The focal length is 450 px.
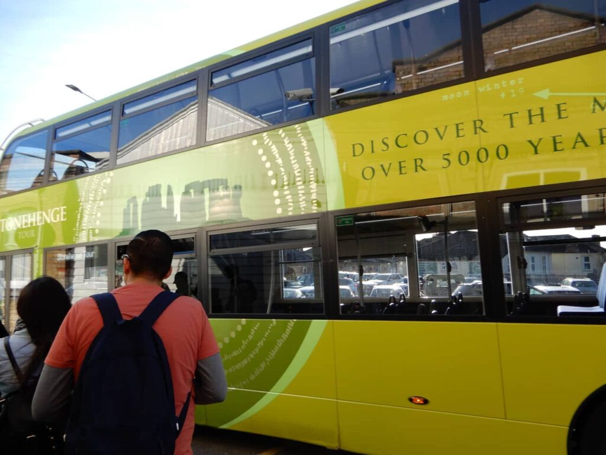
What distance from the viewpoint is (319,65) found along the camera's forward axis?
4586 mm

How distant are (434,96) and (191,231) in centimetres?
305

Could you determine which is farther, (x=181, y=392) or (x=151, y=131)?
(x=151, y=131)

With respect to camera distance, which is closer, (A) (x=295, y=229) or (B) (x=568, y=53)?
(B) (x=568, y=53)

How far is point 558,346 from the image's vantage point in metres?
3.23

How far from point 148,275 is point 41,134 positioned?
6.92m

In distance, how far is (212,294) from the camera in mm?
5121

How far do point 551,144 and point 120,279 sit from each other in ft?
17.0

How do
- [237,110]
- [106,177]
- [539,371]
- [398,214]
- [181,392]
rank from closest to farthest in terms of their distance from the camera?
[181,392] → [539,371] → [398,214] → [237,110] → [106,177]

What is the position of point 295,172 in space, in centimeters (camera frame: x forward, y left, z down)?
(457, 8, -57)

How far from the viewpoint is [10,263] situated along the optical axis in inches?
296

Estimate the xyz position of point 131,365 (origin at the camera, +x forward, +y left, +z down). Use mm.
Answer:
(1693, 651, 523)

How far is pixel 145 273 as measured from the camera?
6.60ft

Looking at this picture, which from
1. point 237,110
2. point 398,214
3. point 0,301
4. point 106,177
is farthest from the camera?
point 0,301

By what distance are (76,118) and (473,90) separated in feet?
19.4

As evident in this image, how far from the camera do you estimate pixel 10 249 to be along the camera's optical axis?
24.7 feet

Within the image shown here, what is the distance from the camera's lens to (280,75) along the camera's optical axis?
488 centimetres

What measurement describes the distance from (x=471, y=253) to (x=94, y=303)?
2876mm

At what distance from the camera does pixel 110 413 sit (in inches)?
64.7

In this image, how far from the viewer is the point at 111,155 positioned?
20.4 feet

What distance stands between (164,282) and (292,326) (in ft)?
6.06

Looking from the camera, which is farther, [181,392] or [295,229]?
[295,229]

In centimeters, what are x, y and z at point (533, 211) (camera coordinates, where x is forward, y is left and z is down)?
(341, -176, -12)
